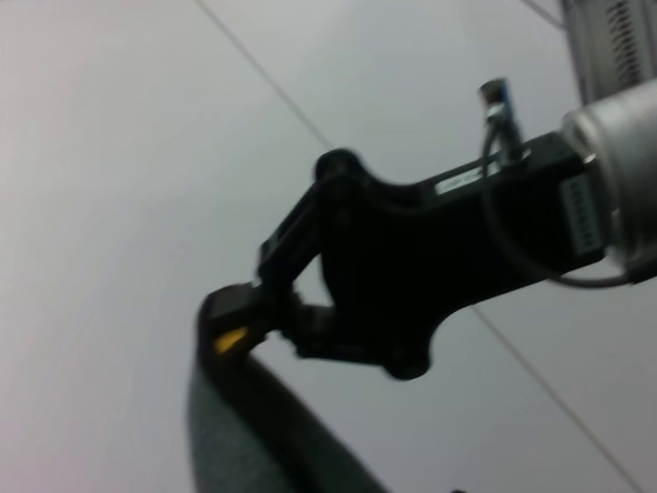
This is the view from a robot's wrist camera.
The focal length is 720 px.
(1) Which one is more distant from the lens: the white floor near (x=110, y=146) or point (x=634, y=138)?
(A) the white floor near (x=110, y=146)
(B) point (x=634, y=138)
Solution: A
